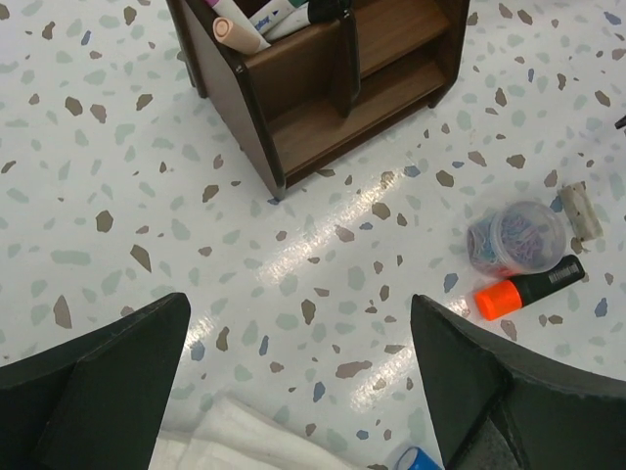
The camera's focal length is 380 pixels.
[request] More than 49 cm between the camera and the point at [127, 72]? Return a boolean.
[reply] False
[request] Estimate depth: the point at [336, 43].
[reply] About 25 cm
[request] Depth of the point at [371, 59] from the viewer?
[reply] About 28 cm
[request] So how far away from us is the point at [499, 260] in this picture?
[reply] About 31 cm
